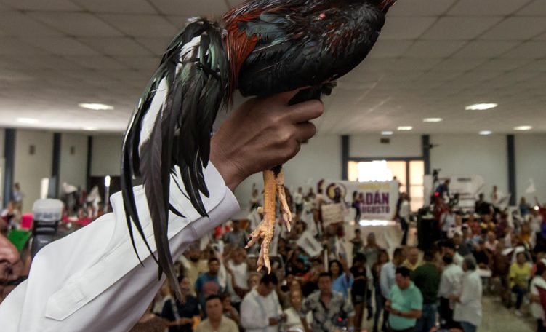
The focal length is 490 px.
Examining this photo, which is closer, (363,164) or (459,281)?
(459,281)

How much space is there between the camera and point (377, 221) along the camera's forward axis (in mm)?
10344

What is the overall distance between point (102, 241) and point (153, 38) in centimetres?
483

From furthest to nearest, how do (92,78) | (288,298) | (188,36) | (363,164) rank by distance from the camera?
(363,164), (92,78), (288,298), (188,36)

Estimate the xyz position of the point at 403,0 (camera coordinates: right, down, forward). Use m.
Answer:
(0.99, -1.26, 3.80)

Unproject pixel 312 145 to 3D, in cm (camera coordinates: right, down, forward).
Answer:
(149, -74, 1854)

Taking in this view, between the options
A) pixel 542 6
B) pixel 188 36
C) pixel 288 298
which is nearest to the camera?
pixel 188 36

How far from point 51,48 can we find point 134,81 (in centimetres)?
194

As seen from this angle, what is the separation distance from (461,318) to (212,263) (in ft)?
9.34

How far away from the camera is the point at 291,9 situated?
856 millimetres

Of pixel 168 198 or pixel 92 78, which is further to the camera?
pixel 92 78

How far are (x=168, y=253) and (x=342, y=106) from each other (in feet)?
32.1

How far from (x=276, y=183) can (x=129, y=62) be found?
18.7ft

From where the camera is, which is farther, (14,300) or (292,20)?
(292,20)

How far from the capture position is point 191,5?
3.99 metres

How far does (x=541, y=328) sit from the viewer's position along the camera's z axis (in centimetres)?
614

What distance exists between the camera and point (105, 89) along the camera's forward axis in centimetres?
801

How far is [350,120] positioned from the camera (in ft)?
42.2

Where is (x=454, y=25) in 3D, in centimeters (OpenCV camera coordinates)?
(167, -128, 457)

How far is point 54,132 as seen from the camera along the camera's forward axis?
705 inches

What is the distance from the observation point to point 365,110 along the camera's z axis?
1078 cm

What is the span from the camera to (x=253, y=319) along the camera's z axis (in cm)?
476

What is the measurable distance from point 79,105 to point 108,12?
6346 millimetres
